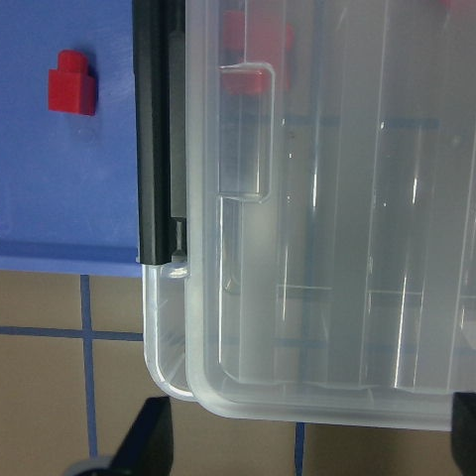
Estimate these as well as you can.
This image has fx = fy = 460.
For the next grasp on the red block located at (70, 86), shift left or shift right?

Left.

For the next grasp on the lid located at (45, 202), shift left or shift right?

Left.

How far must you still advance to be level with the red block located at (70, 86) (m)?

0.283 meters.

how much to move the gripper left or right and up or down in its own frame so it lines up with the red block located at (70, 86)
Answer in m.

Left: 0.201 meters, then up: 0.168 meters.

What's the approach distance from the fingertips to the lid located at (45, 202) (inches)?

12.7 inches.

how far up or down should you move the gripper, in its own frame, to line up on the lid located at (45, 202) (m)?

Up: 0.060 meters.

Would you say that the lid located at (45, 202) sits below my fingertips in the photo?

No.

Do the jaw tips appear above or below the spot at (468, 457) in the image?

Above.

